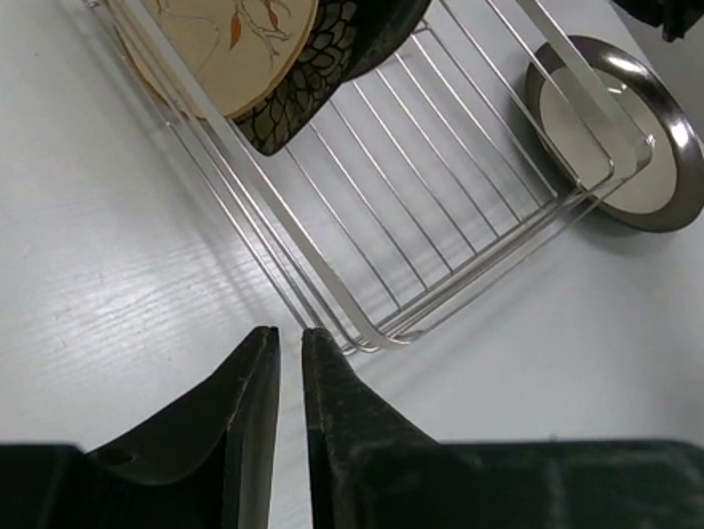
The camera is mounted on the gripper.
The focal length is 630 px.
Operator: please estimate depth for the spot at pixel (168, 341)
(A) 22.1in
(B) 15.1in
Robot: (B) 15.1in
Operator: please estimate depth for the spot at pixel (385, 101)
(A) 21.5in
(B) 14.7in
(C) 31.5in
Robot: (A) 21.5in
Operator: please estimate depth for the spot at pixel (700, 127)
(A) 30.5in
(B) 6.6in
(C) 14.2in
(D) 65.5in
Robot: (A) 30.5in
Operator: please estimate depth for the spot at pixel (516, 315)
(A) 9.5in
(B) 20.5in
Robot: (B) 20.5in
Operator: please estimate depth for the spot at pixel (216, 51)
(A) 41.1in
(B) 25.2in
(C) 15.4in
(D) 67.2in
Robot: (C) 15.4in
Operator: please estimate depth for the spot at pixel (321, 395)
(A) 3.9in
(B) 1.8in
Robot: (A) 3.9in
